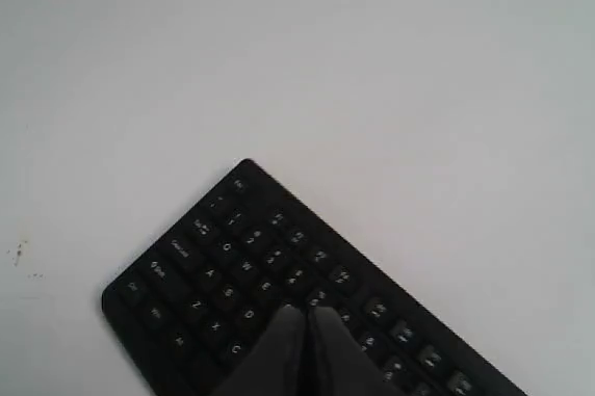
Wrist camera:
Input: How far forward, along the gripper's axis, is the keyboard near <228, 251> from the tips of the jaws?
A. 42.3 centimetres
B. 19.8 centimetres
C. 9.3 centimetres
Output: B
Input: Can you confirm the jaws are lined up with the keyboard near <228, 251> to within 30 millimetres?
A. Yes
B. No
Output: B
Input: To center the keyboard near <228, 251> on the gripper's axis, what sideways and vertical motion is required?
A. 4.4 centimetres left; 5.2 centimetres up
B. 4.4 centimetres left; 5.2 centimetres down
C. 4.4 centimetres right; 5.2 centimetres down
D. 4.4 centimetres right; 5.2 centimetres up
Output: B
